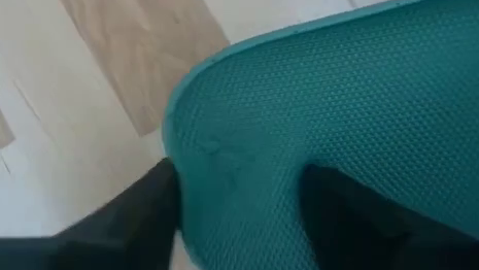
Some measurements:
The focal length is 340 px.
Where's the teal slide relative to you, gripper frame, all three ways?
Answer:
Right 39 millimeters, up 28 millimeters and back 6 millimeters.
